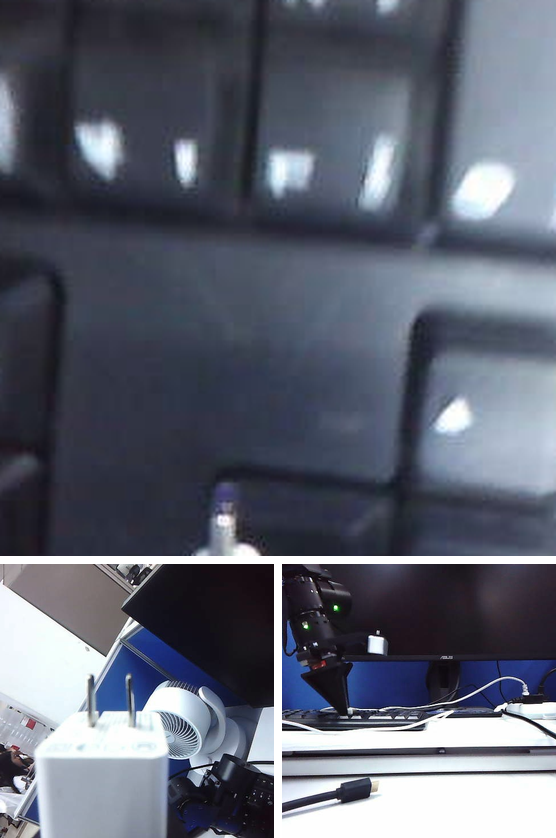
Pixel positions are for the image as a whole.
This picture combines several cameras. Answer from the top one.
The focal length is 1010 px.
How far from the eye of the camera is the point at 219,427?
104 millimetres

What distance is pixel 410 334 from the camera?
0.100 metres

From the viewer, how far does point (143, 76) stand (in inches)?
3.79

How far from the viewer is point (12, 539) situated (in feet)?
0.352

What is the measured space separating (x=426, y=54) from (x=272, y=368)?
0.113 feet

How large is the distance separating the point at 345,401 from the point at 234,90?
33 mm

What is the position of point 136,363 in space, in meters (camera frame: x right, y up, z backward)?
(-0.014, -0.009, -0.104)

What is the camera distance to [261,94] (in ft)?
0.314

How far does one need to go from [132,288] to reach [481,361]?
0.035 meters

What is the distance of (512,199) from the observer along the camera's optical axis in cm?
9.3

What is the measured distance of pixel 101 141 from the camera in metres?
0.098

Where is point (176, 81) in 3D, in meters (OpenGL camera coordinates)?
(-0.010, 0.019, -0.096)

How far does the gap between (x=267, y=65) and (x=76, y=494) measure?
0.049 meters

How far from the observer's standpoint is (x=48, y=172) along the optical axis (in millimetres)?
100
